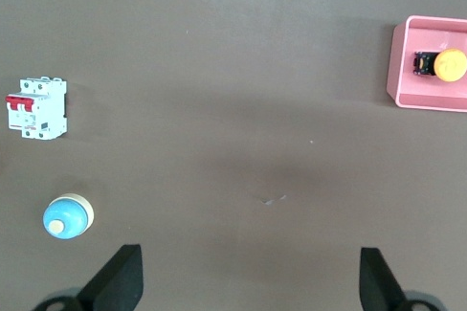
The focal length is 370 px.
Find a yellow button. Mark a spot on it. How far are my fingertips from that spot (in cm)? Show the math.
Where the fingertips would meet: pixel (254, 256), depth ≈ 16.4 cm
Yellow button: pixel (450, 62), depth ≈ 43.0 cm
Forward = object depth − fingertip depth = 43.0 − 16.4 = 26.6 cm
Right of the fingertips ≈ 21.0 cm
Down from the fingertips ≈ -12.9 cm
Straight-line distance = √(forward² + right² + down²) = √(26.6² + 21.0² + (-12.9)²) = 36.3 cm
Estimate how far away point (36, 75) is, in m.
0.51
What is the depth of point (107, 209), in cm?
55.0
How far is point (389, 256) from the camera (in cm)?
56.7
